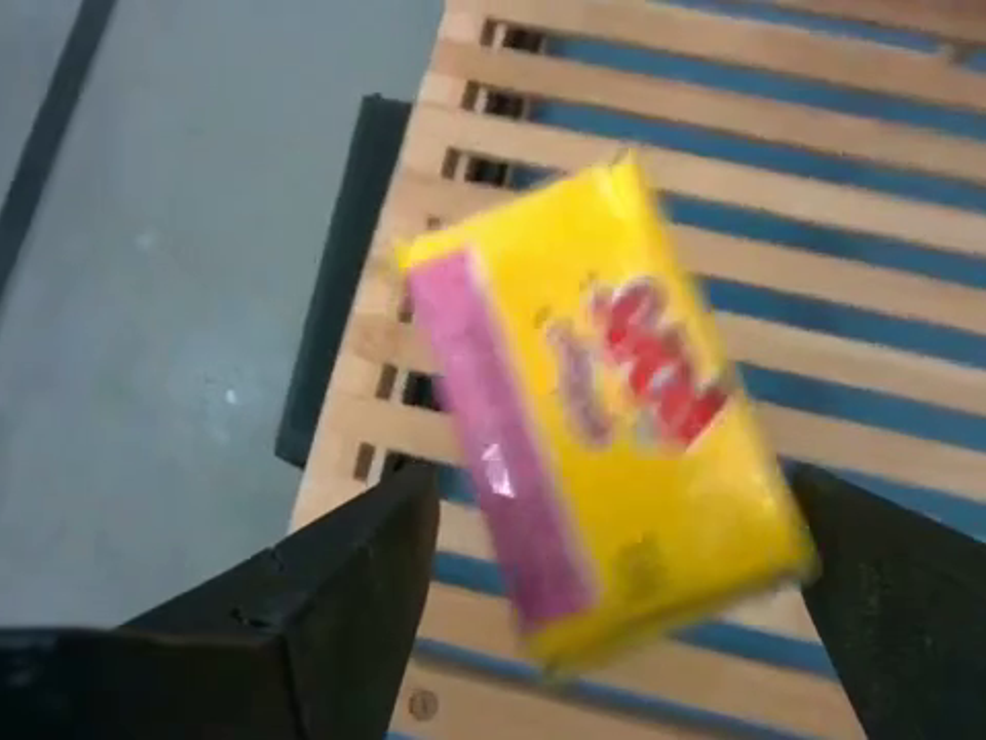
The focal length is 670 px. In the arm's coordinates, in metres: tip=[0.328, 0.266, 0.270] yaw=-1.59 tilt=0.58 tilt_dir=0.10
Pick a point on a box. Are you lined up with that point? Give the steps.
Box: at (598, 412)
Going straight down, the gripper lands at: (613, 492)
Error right in the image ≈ -0.001 m
Error up in the image ≈ 0.010 m
Image right, in the arm's axes = (cos(yaw), sin(yaw)) = (cos(-1.59), sin(-1.59)) = (-0.019, -1.000)
Image up, in the arm's axes = (-sin(yaw), cos(yaw)) = (1.000, -0.019)
Move = error right × image right + error up × image up = -0.001 × (-0.019, -1.000) + 0.010 × (1.000, -0.019) = (0.010, 0.001) m
Target = tip + move = (0.328, 0.266) + (0.010, 0.001) = (0.338, 0.267) m
Length of the move = √(0.010² + 0.001²) = 0.010 m
Lined up (within 0.02 m)? 0.010 < 0.02, so yes
